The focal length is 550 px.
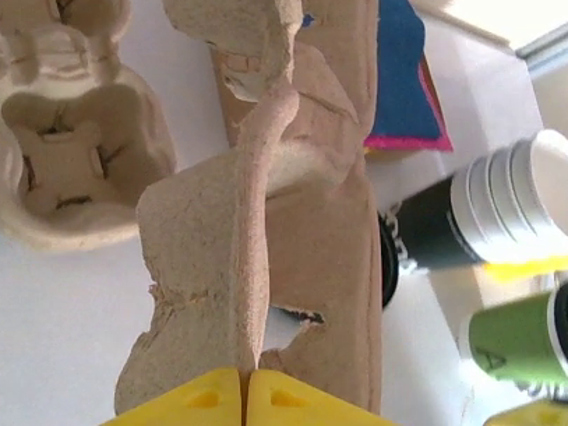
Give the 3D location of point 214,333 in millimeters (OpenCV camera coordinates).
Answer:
(-15, 25, 114)

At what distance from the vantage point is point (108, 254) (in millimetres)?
348

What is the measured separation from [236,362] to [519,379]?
1.537ft

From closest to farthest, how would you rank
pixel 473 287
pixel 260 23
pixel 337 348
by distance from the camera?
1. pixel 260 23
2. pixel 337 348
3. pixel 473 287

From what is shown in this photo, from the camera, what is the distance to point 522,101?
2.566 ft

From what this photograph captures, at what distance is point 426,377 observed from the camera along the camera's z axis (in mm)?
495

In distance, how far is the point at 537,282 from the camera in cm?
65.3

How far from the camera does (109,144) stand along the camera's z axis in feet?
1.079

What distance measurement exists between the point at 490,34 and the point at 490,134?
0.607 feet

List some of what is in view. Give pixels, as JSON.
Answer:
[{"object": "rough brown moulded-pulp cup carrier", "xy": [264, 183]}]

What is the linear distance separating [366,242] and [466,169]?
297mm

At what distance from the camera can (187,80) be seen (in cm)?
42.8

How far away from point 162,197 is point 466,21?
72.9cm

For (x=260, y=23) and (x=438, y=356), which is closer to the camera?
(x=260, y=23)

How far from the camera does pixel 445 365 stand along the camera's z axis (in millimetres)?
516

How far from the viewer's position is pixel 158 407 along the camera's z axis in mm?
77

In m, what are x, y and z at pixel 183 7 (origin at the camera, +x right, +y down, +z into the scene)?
(-0.029, -0.059, 0.154)

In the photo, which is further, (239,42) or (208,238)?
(239,42)
